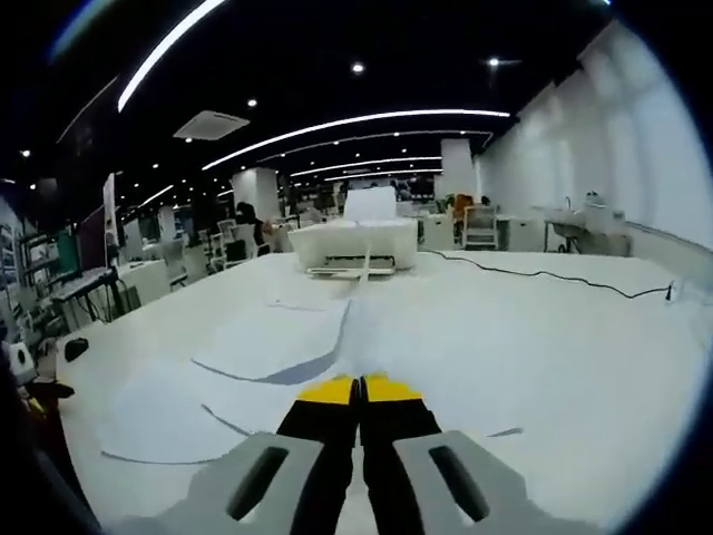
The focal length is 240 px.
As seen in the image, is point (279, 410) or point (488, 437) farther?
point (279, 410)

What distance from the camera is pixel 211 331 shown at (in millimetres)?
405

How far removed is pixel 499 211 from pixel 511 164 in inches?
48.01

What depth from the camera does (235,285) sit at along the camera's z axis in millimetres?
710

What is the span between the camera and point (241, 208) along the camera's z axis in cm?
332.4

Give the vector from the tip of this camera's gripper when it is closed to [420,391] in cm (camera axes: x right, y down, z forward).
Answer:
(6.3, 8.7, 11.4)

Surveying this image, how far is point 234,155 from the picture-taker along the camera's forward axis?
170.25 inches

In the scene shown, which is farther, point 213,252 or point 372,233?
point 213,252

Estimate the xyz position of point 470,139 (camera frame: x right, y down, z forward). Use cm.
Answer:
(286.0, -329.9, 475.0)

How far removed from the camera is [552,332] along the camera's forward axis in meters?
0.288

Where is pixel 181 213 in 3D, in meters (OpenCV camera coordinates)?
(-4.360, -1.415, 4.479)

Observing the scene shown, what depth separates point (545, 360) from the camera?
0.765 feet

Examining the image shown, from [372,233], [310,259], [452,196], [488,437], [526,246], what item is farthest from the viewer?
[452,196]

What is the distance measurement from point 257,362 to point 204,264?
5.405 meters

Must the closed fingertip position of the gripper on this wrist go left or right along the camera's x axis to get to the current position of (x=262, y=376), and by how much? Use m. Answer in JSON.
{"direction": "left", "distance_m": 0.143}

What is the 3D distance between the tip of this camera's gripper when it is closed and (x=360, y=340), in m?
0.243

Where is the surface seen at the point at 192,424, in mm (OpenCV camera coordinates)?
(-195, 181, 179)

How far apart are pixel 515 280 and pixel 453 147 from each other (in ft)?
18.248

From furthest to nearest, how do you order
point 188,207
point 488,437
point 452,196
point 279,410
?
point 188,207, point 452,196, point 279,410, point 488,437

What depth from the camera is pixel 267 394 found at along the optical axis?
0.249 metres

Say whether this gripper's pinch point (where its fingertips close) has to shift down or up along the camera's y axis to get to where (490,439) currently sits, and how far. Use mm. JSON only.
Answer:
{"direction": "down", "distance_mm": 107}

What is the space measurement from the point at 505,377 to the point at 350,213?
885 mm

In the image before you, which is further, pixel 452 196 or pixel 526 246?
pixel 452 196

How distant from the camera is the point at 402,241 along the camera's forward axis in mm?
693

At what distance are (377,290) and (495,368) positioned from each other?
0.363 meters

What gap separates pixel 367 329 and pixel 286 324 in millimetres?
157

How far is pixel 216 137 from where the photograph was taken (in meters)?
2.892
